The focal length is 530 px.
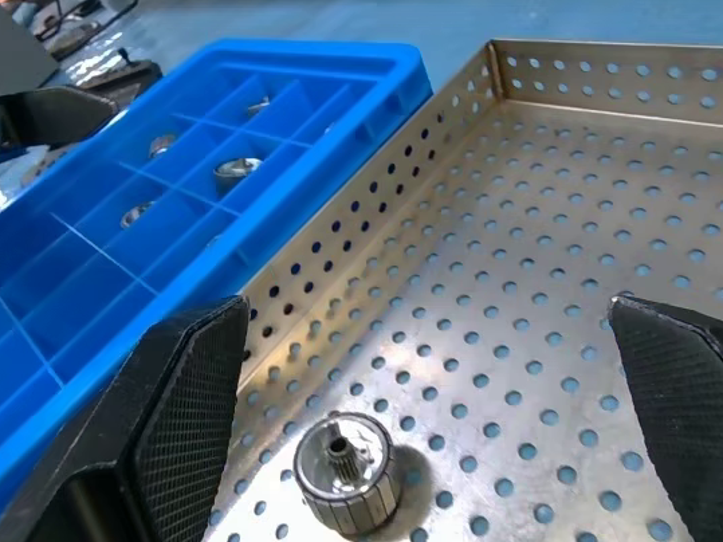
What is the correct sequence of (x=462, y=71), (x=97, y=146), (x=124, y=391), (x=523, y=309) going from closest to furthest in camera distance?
(x=124, y=391) < (x=523, y=309) < (x=462, y=71) < (x=97, y=146)

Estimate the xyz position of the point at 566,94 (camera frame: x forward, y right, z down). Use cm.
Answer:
(28.1, 11.1, -9.5)

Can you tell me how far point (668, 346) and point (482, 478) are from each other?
11.1 centimetres

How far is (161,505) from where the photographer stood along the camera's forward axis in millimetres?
64

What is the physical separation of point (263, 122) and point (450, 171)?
13.3cm

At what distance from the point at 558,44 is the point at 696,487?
0.25 metres

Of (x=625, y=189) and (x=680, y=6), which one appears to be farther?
(x=680, y=6)

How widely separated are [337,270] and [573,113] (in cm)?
15.3

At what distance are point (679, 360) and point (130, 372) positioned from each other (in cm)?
8.1

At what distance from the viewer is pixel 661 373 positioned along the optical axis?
86 mm

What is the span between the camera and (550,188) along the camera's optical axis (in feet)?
0.83

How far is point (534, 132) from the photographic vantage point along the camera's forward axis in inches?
11.14

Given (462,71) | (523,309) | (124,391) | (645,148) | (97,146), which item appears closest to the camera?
(124,391)

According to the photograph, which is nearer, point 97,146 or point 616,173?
point 616,173

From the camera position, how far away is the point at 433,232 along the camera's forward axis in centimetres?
26.2

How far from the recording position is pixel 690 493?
77 mm

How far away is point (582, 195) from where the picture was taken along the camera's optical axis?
0.789 ft

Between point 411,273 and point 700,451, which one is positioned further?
point 411,273

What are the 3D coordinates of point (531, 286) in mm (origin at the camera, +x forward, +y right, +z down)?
(220, 71, 7)

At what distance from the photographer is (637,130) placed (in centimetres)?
25.4

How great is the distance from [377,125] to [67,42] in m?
0.81

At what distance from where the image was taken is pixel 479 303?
22.4cm

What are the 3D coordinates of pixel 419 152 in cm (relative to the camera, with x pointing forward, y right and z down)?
(27.6, 3.0, -6.2)
